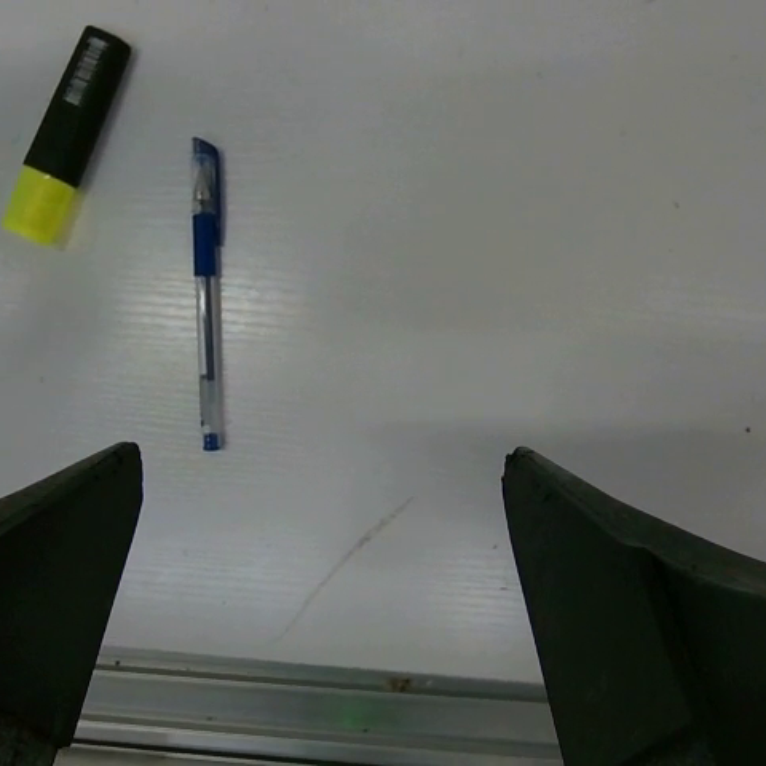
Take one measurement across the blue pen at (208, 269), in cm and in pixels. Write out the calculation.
True size ≈ 14.6 cm
Edge pixels: (208, 142), (208, 450)
Size in pixels = 450 − 142 = 308 px
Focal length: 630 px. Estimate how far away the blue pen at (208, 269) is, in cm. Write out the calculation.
Depth = focal length × true size ÷ size in pixels = 630 × 14.6 ÷ 308 = 29.9 cm
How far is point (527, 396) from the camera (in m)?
0.292
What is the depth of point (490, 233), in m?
0.290
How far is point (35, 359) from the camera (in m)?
0.314
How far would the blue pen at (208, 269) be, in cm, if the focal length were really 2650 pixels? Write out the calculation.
Depth = focal length × true size ÷ size in pixels = 2650 × 14.6 ÷ 308 = 125.6 cm
